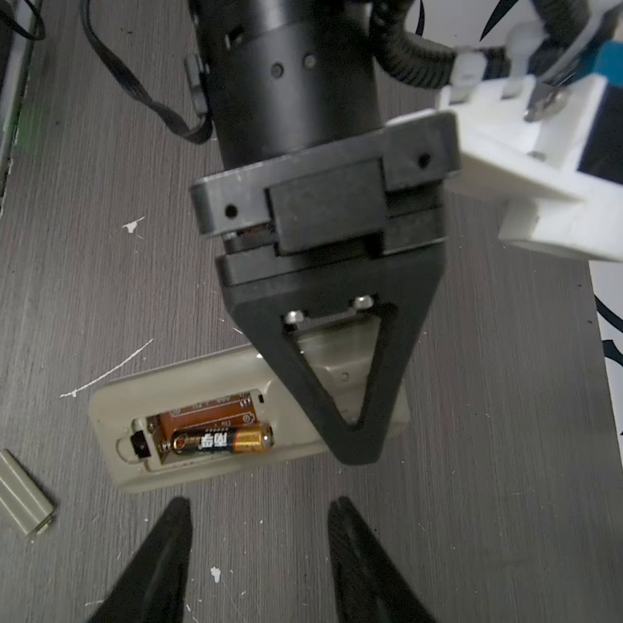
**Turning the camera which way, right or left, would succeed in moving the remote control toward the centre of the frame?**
left

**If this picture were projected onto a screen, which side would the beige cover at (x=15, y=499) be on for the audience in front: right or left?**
left

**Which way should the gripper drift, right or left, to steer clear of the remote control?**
right

